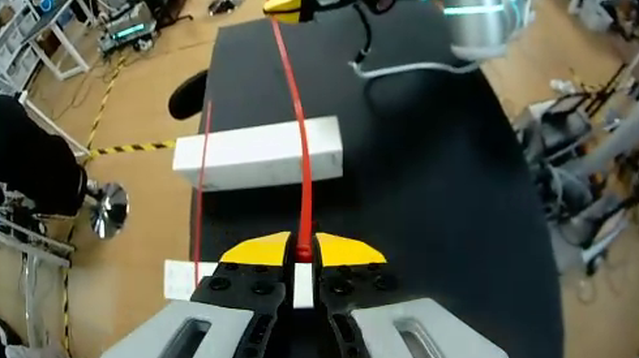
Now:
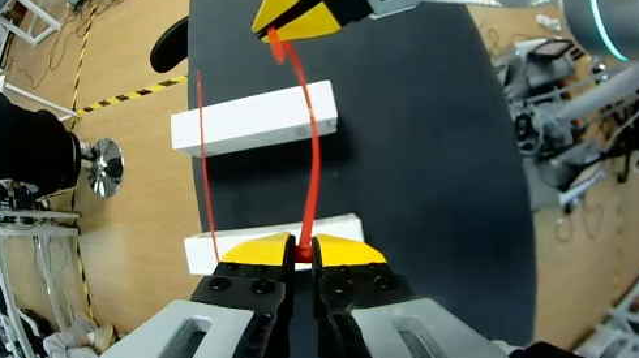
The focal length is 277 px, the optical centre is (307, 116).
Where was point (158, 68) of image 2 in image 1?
[176, 114]
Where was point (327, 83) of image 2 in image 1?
[335, 119]
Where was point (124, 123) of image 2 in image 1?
[135, 172]
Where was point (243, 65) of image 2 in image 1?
[256, 110]
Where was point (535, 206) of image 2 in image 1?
[559, 269]
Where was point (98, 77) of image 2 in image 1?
[117, 123]
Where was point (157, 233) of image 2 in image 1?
[150, 284]
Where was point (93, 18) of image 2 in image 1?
[120, 68]
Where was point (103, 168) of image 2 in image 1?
[107, 210]
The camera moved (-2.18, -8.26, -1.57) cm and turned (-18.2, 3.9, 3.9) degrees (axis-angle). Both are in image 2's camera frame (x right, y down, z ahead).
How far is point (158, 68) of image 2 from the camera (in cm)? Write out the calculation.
Match in image 1: (176, 114)
Lens distortion: too large to triangulate
Depth by eye ~ 82.4 cm
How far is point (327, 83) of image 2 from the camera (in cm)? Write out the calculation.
Match in image 1: (335, 119)
Lens distortion: small
With the camera's turn undone = (335, 119) rotated by (18.2, -3.9, -3.9) degrees = (314, 27)
Parallax in y = 27 - 83 = -56 px
Pixels from centre = 27 - 116 = -89 px
Depth = (focal length * move down - pixels from centre * move ahead) / parallax = (277 * (-8.26) - (-89) * (-1.57)) / (-56) = (-2288.02 - 139.73) / (-56) = -2427.75 / (-56) = 43.4 cm
